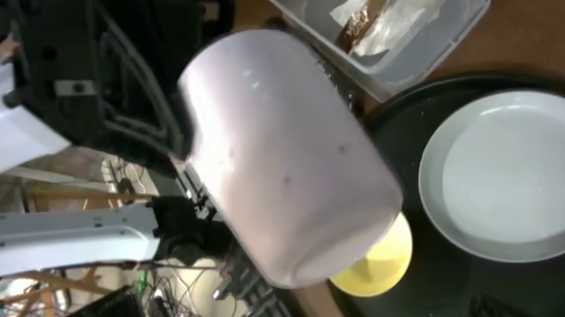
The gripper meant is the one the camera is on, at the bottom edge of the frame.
gripper to the plate near (x=521, y=164): go left or go right?
Answer: Right
How close are the fingertips to the yellow bowl near (x=369, y=279), distance-wise? No need to be exact. Say it as you would aloud.
Answer: Fourteen inches
